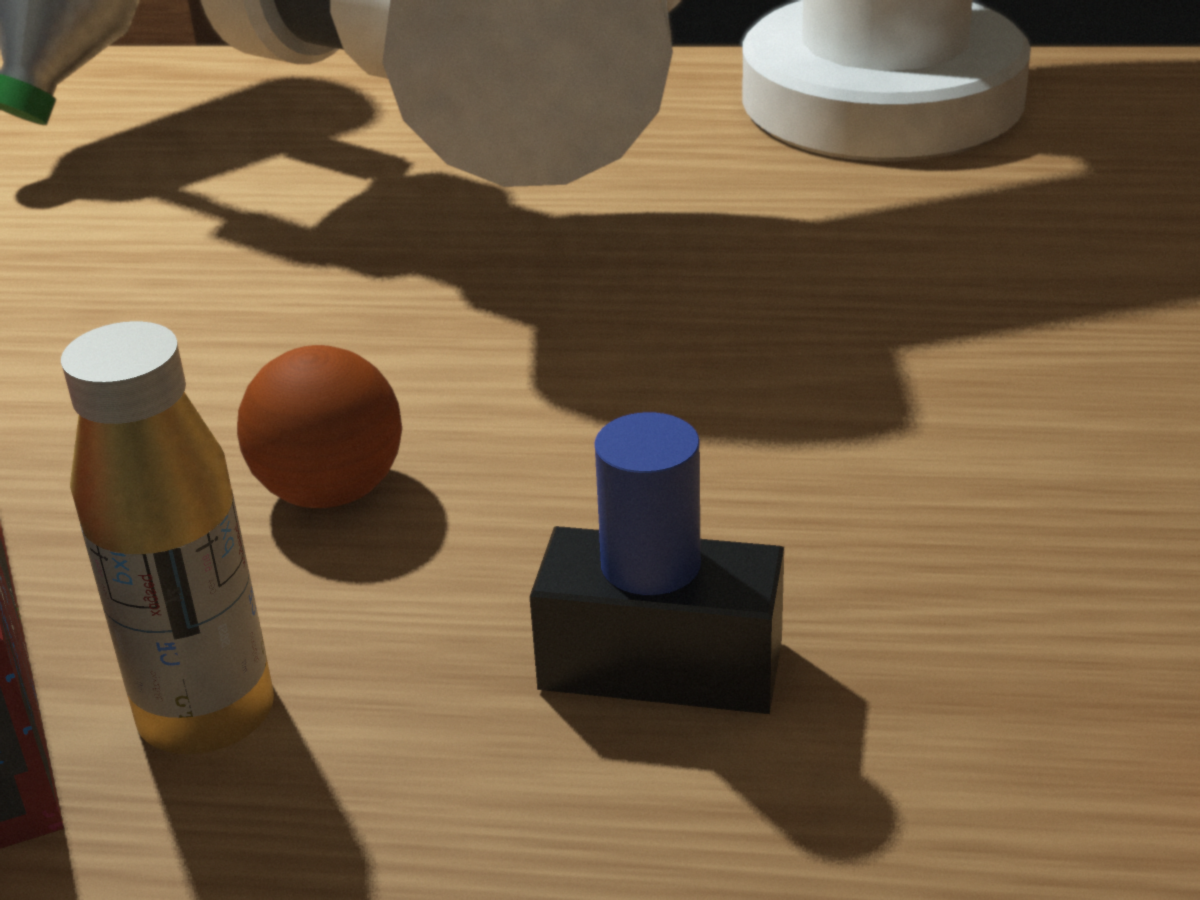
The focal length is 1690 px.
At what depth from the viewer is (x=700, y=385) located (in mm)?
654

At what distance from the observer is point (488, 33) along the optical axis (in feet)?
2.05

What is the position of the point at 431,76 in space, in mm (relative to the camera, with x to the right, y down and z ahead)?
(-63, -140, 633)

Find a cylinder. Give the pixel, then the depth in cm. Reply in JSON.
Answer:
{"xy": [648, 502], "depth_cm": 47.2}

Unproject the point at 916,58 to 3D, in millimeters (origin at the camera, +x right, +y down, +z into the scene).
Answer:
(150, -186, 804)

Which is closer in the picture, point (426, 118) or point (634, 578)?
point (634, 578)

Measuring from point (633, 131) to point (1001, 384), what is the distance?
0.17 meters

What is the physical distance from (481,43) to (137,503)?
9.98 inches

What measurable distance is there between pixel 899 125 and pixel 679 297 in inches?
6.31

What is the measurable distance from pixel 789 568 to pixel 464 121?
0.22 meters

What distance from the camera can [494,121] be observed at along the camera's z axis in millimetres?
644

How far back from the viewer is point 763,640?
0.49 meters

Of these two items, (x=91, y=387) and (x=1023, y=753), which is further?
(x=1023, y=753)

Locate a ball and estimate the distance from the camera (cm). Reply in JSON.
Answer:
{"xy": [319, 426], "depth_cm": 56.2}

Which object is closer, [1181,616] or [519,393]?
[1181,616]

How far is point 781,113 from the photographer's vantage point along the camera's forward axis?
2.677 ft

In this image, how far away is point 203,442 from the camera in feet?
1.51

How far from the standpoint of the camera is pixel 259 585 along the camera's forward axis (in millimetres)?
565

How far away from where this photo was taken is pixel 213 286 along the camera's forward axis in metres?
0.73
